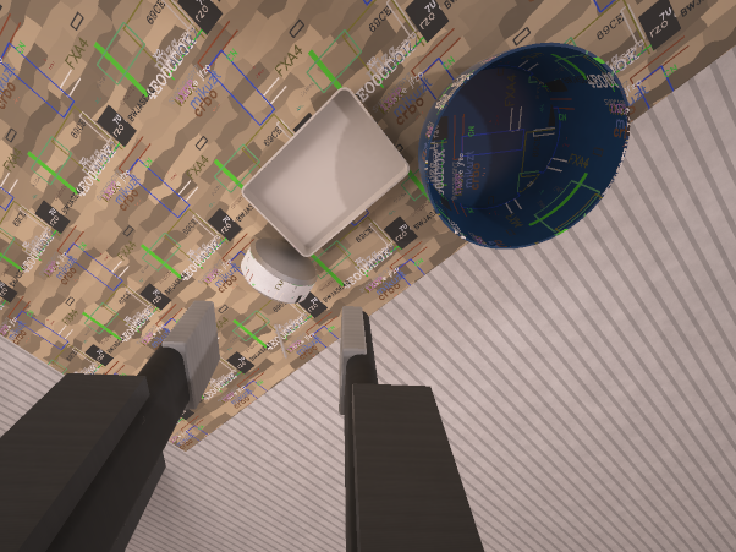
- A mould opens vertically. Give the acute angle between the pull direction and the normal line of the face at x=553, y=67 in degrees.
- ~82 degrees
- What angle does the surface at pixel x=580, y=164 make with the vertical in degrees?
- ~5 degrees
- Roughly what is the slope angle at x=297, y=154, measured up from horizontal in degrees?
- ~0 degrees
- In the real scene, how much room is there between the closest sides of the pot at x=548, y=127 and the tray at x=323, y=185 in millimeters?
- ~10 millimetres
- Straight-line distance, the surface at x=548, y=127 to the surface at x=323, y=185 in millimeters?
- ~243 millimetres
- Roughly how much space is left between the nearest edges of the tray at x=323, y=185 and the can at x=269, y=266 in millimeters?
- ~5 millimetres
